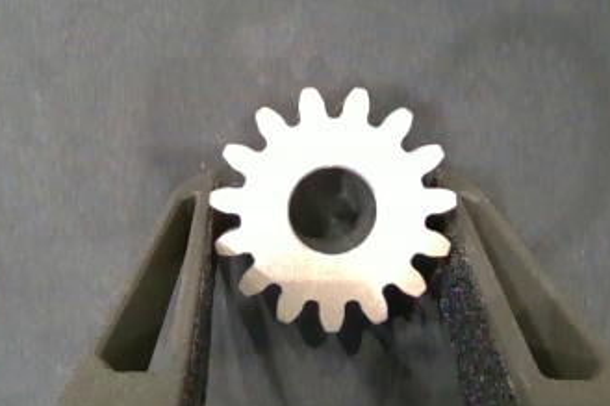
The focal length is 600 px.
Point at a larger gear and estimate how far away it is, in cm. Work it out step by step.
Position in the image: (332, 277)
Endpoints: (219, 210), (447, 210)
Apparent size = 447 - 219 = 228 px
Real size ≈ 4.1 cm
Distance = focal length · real size / apparent size = 600 · 4.1 / 228 = 10.8 cm
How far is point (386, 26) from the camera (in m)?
0.124
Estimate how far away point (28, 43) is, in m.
0.126
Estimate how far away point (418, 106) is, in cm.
12.5
